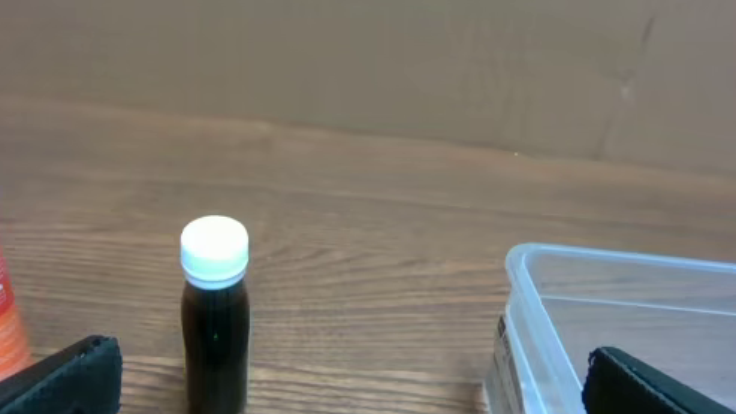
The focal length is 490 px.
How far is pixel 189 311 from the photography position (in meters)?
0.213

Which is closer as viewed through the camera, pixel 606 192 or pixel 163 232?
pixel 163 232

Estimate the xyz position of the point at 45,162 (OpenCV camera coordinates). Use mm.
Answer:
(-306, -42, 446)

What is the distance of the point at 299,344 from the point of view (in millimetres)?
313

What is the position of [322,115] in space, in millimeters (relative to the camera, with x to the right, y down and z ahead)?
(-58, -115, 610)

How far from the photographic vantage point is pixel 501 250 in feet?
1.443

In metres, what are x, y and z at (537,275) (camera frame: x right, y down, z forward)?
(0.093, 0.038, 0.270)

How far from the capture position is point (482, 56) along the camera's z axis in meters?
0.583

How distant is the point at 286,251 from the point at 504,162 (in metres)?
0.329

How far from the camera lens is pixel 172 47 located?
0.556 m

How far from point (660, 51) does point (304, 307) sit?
0.540 meters

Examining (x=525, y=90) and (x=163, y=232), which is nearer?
(x=163, y=232)

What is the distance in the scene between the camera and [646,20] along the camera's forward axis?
1.882ft

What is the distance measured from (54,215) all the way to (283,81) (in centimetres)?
29.9

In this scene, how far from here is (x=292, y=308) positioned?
0.339 m

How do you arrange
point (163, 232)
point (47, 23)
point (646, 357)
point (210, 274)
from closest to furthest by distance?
point (210, 274), point (646, 357), point (163, 232), point (47, 23)

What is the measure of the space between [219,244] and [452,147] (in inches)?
17.99

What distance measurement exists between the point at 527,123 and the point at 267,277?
0.421m

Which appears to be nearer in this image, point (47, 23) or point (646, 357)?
point (646, 357)

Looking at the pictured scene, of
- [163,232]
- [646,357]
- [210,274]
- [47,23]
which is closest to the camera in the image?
[210,274]

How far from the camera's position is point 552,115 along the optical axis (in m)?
0.628

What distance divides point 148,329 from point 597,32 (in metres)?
0.571

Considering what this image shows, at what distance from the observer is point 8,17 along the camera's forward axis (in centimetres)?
52.8
